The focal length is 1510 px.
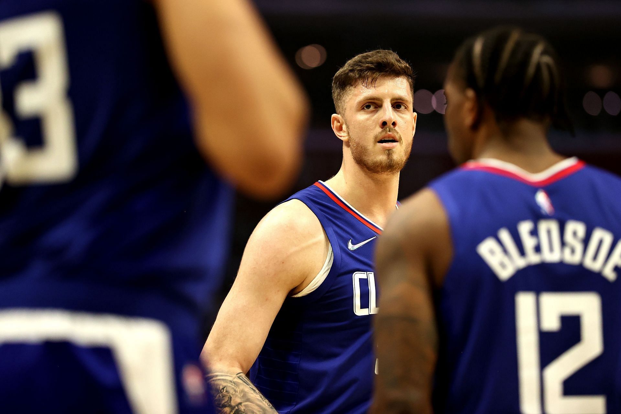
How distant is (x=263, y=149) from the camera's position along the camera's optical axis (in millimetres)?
3080

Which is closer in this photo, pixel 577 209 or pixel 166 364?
pixel 166 364

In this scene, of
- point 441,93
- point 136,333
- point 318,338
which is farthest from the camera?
point 441,93

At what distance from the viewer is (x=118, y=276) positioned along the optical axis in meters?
3.04

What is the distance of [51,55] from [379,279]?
56.9 inches

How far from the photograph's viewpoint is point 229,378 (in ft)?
20.0

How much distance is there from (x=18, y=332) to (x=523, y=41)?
2034mm

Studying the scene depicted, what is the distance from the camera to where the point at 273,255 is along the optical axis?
6535mm

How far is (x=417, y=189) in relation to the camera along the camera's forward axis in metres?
27.9

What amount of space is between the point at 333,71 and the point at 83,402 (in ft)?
98.0

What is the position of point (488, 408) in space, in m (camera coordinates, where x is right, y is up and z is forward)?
(0.49, -0.56, 4.16)

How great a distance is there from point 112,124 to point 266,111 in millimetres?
323

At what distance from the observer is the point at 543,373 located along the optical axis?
415 cm

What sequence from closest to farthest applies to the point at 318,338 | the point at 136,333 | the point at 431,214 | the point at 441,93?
the point at 136,333, the point at 431,214, the point at 318,338, the point at 441,93

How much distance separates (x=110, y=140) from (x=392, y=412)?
1388mm

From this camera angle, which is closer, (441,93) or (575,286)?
(575,286)

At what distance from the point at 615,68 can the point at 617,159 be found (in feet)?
20.0

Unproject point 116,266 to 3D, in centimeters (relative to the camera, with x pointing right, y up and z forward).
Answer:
(-39, -12, 304)

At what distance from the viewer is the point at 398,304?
163 inches

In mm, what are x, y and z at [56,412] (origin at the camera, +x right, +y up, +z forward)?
(-474, -383, 2809)

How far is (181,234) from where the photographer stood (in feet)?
10.5

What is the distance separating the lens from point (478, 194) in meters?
4.20

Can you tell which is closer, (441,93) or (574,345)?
(574,345)
